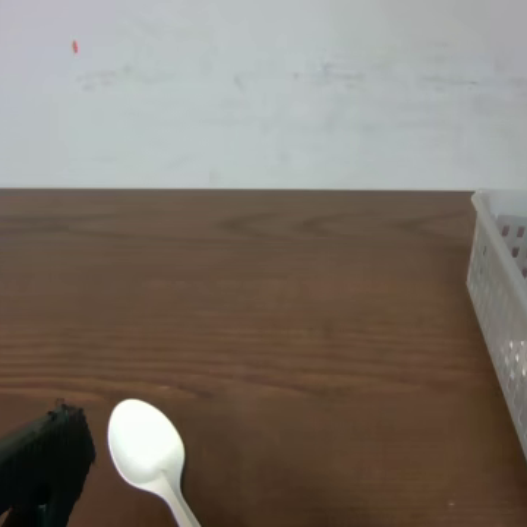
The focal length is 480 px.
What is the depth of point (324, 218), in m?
0.55
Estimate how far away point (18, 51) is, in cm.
51.1
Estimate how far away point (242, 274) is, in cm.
44.6
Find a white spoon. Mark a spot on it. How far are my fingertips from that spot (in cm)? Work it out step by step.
Where the fingertips would meet: pixel (302, 432), depth ≈ 9.5 cm
White spoon: pixel (145, 444), depth ≈ 27.5 cm
Forward = object depth - fingertip depth = 27.5 - 9.5 = 18.0 cm
Right of the fingertips ≈ -9.3 cm
Down from the fingertips ≈ 7.1 cm
Total distance = sqrt(forward^2 + right^2 + down^2) = sqrt(18.0^2 + (-9.3)^2 + 7.1^2) = 21.5 cm
